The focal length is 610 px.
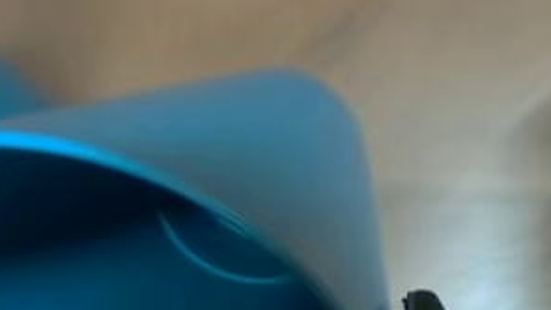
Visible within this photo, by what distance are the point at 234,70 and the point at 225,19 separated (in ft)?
0.126

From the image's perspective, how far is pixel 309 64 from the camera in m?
0.396

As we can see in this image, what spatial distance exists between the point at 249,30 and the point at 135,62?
7.8 cm

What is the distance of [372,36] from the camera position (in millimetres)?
394

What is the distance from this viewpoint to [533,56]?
0.367 m

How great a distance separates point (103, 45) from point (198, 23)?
65mm

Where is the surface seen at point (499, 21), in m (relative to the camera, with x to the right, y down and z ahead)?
(0.147, -0.088, 0.378)

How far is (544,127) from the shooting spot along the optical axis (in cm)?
35.4

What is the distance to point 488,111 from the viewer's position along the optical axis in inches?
14.33

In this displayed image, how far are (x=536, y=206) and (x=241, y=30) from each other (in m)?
0.222

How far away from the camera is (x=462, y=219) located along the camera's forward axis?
1.151 feet

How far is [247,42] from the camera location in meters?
0.411

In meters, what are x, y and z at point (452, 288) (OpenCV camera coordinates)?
(0.101, 0.077, 0.342)

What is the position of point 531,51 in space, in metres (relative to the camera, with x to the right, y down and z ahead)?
(0.165, -0.066, 0.368)

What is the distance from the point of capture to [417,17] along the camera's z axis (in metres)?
0.391

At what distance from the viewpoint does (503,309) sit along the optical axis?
333mm

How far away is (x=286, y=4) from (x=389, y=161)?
5.15 inches
